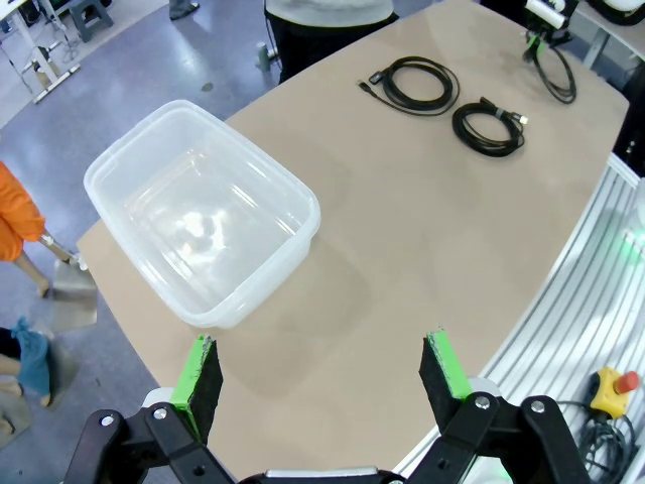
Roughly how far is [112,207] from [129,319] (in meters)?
0.175

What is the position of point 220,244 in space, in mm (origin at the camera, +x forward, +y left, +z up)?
(521, 148, 6)

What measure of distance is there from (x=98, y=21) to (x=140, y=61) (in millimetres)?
1391

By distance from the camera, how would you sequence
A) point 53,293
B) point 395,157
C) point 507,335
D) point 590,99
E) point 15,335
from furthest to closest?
point 53,293 > point 15,335 > point 590,99 > point 395,157 > point 507,335

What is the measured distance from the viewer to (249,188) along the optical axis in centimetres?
54.6

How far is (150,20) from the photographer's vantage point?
2.559 m

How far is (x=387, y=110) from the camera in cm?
63.8

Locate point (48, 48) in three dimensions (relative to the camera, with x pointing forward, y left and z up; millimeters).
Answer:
(2660, 2889, 2114)

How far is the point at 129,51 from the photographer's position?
234.9 cm

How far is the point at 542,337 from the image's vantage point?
0.586 metres

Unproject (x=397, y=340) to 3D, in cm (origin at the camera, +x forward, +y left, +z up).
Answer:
(46.0, -9.9, -11.9)

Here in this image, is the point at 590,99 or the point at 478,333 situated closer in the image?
the point at 478,333

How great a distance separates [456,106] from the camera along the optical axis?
2.105 ft

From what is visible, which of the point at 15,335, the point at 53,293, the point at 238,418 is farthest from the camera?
the point at 53,293

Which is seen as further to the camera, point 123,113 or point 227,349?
point 123,113

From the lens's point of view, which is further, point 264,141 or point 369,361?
point 264,141

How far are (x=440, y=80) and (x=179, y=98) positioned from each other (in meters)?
1.833

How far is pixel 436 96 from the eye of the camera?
65.3 cm

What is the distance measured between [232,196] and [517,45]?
0.806 m

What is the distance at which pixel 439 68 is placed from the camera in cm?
67.7

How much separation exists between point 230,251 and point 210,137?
177mm

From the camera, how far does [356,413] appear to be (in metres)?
0.421

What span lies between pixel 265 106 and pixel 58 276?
1542mm
